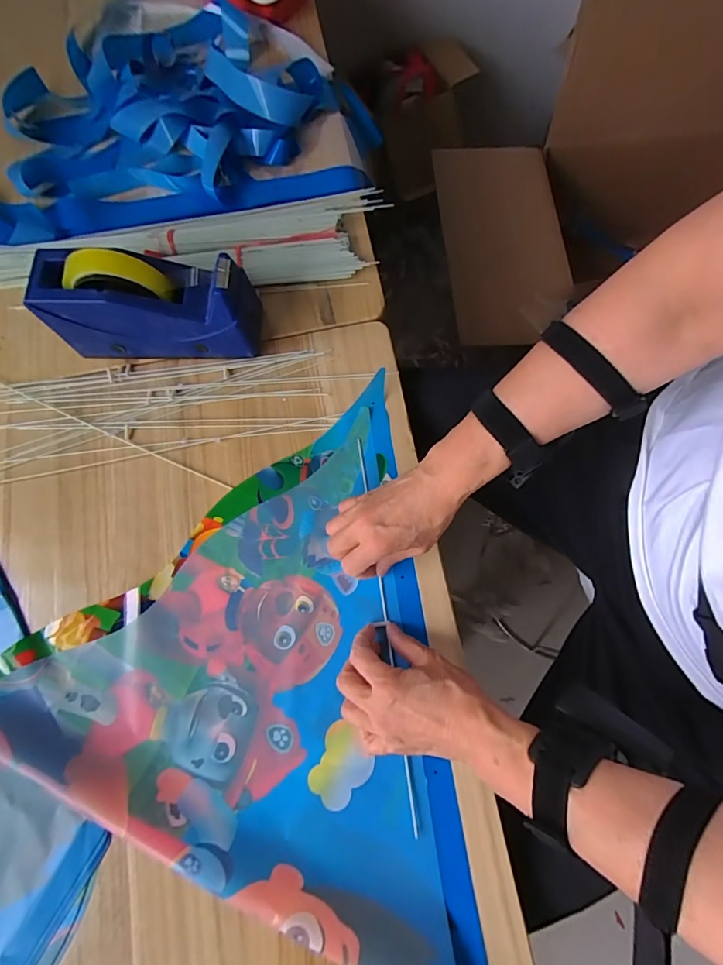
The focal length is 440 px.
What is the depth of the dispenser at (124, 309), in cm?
45.1
